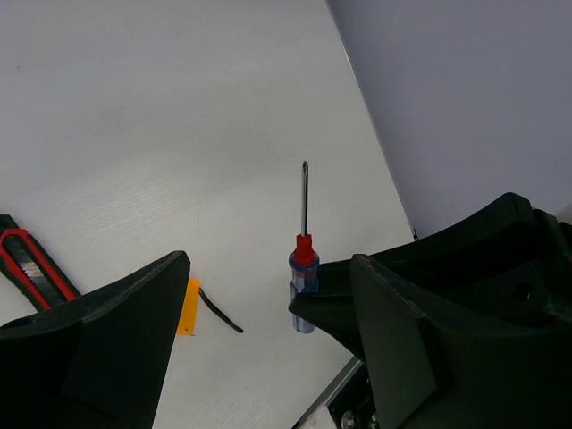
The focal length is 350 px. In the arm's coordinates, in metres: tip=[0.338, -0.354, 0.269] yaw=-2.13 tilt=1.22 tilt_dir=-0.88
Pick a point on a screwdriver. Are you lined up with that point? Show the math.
Screwdriver: at (305, 259)
Going straight down, the gripper lands at: (111, 279)
Offset right in the image ≈ 0.028 m
Offset up in the image ≈ 0.002 m
Image right, in the arm's axes = (cos(yaw), sin(yaw)) = (cos(-2.13), sin(-2.13)) = (-0.531, -0.848)
Image up, in the arm's axes = (-sin(yaw), cos(yaw)) = (0.848, -0.531)
Move = offset right × image right + offset up × image up = 0.028 × (-0.531, -0.848) + 0.002 × (0.848, -0.531) = (-0.013, -0.025) m
Goal = tip + move = (0.338, -0.354) + (-0.013, -0.025) = (0.325, -0.379) m
Distance to move = √((-0.013)² + (-0.025)²) = 0.028 m
Lined up (within 0.02 m)? 0.028 ≥ 0.02, so no
